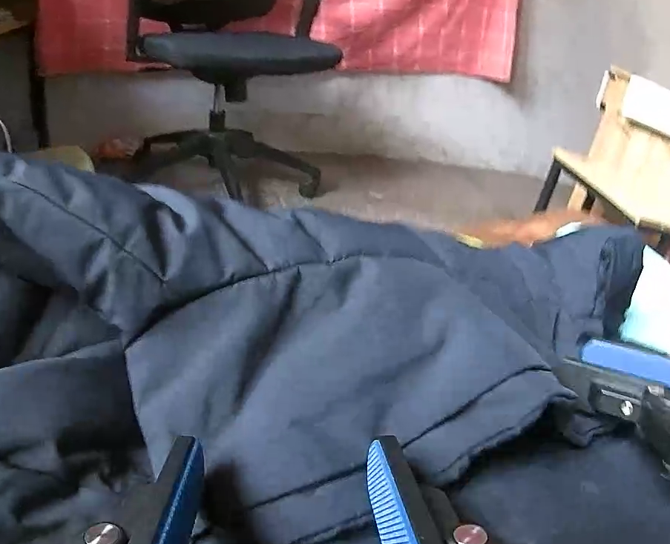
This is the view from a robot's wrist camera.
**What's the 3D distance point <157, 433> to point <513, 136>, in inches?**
87.6

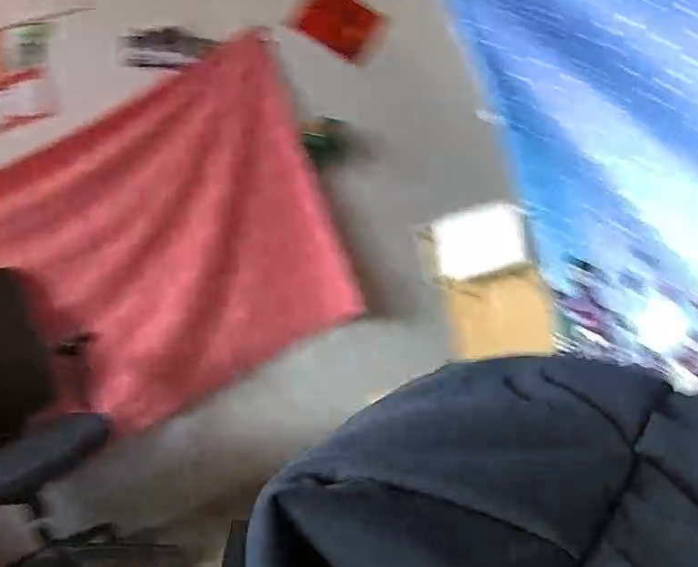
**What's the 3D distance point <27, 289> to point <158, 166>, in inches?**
22.8

